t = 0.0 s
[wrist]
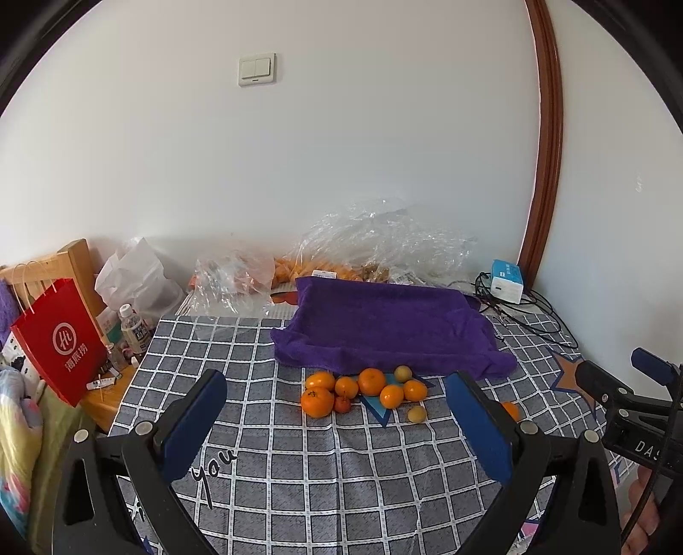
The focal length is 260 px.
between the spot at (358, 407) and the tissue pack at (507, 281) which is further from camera the tissue pack at (507, 281)
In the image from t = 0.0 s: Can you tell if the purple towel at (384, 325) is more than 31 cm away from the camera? yes
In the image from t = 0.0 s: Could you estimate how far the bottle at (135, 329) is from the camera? approx. 44.6 cm
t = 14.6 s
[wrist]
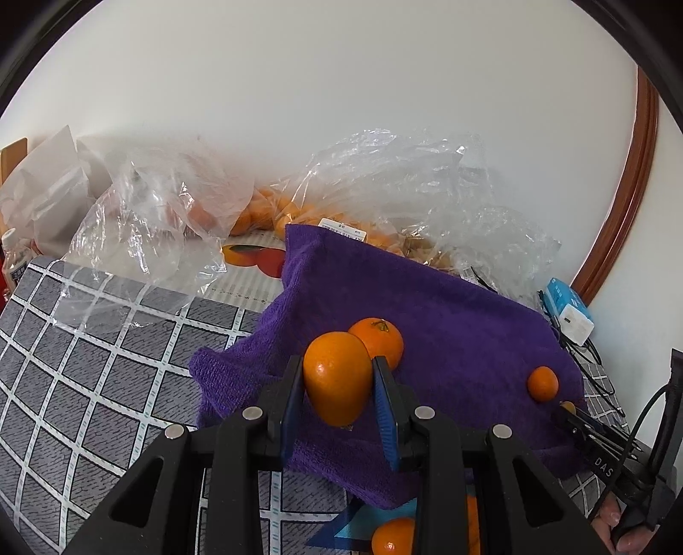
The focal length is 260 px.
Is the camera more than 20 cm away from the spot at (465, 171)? yes
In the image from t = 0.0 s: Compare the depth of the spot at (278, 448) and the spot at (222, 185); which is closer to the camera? the spot at (278, 448)
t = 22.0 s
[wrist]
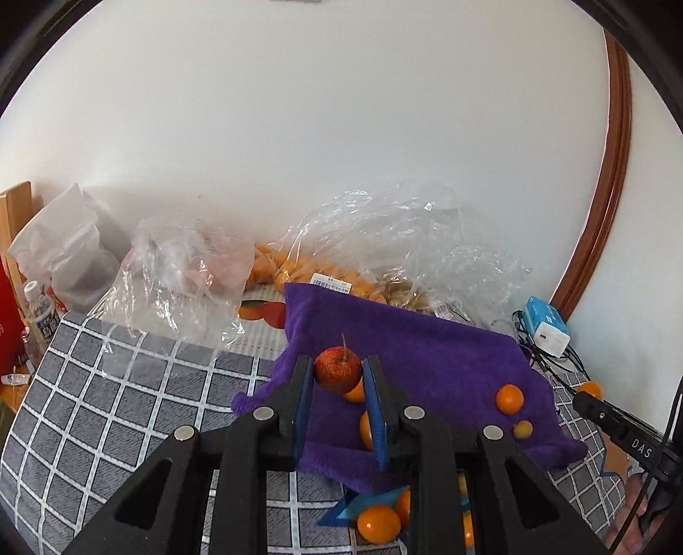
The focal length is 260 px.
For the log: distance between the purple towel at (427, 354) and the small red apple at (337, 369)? approx. 24.3 cm
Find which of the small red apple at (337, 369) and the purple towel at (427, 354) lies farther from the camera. the purple towel
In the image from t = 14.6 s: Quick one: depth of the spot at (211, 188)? approx. 23.8 cm
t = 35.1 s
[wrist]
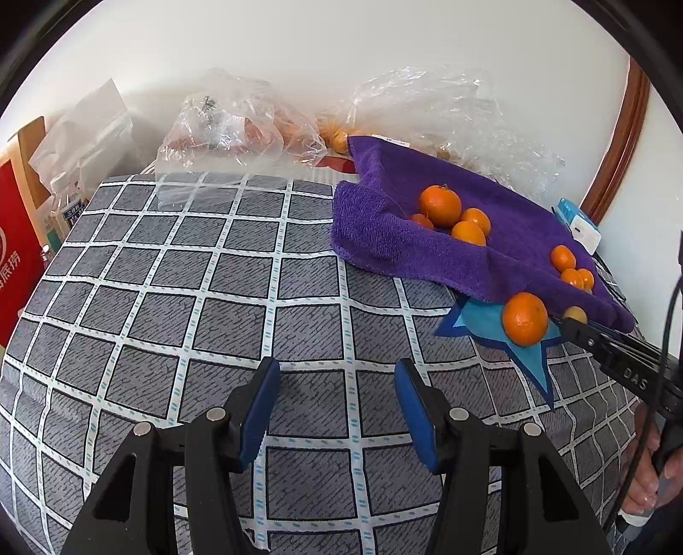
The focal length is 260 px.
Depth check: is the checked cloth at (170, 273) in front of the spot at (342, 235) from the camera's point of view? yes
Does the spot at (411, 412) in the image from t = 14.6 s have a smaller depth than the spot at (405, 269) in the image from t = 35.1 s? yes
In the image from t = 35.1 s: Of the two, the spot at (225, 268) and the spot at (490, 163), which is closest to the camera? the spot at (225, 268)
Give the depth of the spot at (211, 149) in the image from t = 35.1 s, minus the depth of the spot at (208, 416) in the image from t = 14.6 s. 9.7 cm
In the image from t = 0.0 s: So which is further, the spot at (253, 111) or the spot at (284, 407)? the spot at (253, 111)
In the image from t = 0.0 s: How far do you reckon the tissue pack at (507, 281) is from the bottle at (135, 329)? approx. 87.8 cm
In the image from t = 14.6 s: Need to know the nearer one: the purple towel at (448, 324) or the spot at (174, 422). the spot at (174, 422)
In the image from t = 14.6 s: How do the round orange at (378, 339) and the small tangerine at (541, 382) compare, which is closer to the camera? the round orange
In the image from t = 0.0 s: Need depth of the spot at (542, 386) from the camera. approx. 33.3 cm
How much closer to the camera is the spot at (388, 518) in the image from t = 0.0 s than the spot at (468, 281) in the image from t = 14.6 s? 8.3 cm
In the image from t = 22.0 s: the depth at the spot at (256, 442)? approx. 6.2 cm
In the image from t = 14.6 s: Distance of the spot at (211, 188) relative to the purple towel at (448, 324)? approx. 29.0 cm
